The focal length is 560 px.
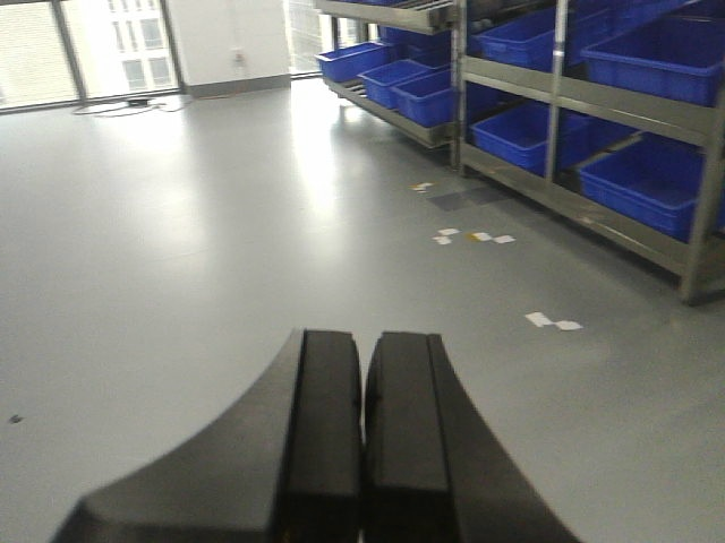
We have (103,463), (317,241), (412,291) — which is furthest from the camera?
(317,241)

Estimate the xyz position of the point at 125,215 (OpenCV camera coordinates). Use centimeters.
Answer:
(-103.8, -13.7, 254.6)

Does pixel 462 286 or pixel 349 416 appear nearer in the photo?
pixel 349 416

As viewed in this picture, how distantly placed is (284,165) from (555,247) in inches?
61.71

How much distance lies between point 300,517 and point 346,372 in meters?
0.033

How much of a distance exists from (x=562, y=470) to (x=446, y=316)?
23.46 inches

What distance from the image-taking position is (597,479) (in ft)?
3.732

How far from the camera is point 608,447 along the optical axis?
120.5 cm

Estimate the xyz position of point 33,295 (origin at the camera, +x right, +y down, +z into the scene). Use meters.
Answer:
(-1.110, 0.175, 1.946)

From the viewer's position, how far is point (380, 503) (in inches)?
3.22

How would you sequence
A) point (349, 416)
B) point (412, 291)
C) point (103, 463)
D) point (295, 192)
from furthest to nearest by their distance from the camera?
point (295, 192)
point (412, 291)
point (103, 463)
point (349, 416)

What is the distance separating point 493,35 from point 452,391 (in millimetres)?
2416

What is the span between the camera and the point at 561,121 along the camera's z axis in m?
2.028

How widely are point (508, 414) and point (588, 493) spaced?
0.809ft

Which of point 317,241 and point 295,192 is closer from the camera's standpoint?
point 317,241

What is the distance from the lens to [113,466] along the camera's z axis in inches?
49.16

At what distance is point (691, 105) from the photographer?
1.511 m

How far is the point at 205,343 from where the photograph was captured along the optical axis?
1.639 m

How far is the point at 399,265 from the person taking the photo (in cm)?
198.6

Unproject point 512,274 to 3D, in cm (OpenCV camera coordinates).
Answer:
(53.3, 9.7, 187.9)

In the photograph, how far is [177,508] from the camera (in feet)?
0.223

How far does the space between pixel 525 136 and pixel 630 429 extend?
63.06 inches

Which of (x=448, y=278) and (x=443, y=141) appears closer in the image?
(x=448, y=278)
